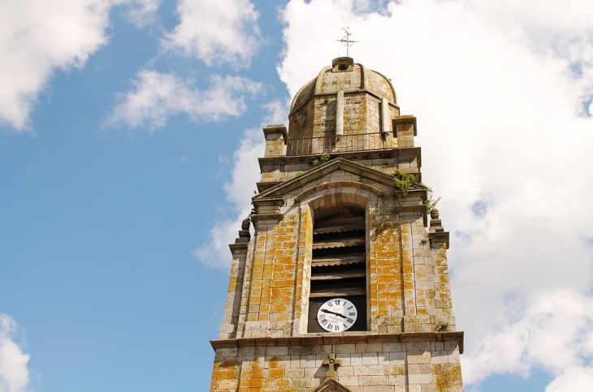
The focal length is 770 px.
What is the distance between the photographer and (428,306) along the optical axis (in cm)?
1523

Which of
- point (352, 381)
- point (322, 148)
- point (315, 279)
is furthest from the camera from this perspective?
point (322, 148)

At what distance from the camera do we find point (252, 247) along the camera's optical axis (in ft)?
56.6

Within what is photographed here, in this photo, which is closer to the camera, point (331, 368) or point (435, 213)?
point (331, 368)

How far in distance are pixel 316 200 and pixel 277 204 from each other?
927mm

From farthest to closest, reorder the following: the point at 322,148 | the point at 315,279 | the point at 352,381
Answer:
the point at 322,148 → the point at 315,279 → the point at 352,381

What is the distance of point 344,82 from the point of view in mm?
22547

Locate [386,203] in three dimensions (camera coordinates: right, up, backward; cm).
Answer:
(206, -17, -1759)

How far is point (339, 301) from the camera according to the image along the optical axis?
16.1 m

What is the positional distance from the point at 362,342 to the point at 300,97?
398 inches

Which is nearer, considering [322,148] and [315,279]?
[315,279]

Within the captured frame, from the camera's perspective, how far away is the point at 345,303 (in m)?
16.0

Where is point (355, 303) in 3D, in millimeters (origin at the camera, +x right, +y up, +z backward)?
(1224, -2245, -15953)

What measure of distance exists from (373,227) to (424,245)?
51.8 inches

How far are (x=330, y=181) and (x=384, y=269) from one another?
316 centimetres

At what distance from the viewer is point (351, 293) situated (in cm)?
1617

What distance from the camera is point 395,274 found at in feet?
52.3

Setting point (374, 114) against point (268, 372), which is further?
point (374, 114)

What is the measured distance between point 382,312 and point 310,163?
17.8 ft

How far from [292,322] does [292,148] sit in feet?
21.4

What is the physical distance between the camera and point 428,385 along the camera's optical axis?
45.3 feet

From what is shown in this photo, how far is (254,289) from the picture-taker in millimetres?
16188

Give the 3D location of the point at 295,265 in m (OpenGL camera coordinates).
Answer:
(-0.03, -1.51, -16.56)
